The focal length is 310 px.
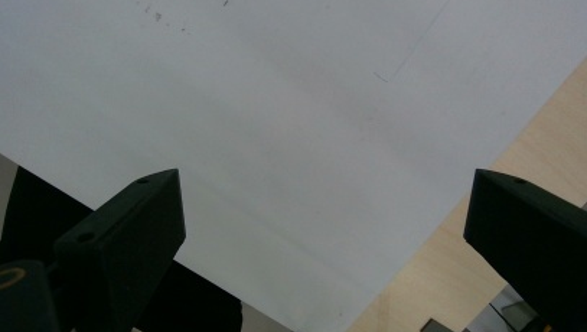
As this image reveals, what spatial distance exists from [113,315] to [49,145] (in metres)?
0.321

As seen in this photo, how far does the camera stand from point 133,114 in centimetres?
29.8

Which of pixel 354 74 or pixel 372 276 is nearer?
pixel 354 74

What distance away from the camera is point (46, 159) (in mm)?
308

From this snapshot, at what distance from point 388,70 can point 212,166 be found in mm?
190

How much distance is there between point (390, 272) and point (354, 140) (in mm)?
147

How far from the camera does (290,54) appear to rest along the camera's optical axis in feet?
0.934

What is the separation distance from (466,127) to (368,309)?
0.746 feet

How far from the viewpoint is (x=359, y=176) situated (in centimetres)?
30.9

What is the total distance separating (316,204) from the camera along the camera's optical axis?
12.42 inches

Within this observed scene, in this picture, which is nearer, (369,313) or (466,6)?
(466,6)

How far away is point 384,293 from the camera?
35.9cm

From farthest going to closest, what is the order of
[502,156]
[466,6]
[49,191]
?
1. [49,191]
2. [502,156]
3. [466,6]

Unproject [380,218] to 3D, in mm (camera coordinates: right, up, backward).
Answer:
(88, -53, -319)

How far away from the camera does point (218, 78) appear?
0.290 meters

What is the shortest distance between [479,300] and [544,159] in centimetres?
17.4

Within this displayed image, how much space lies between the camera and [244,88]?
29.2 cm

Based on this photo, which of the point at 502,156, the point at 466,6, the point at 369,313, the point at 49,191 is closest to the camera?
the point at 466,6

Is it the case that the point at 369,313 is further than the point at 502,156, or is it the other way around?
the point at 369,313

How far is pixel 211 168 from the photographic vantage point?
0.309 metres

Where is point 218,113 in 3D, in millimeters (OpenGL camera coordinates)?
(-71, 50, -297)

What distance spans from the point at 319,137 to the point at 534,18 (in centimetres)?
21.9

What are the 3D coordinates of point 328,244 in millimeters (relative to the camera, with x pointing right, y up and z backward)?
(36, -81, -325)
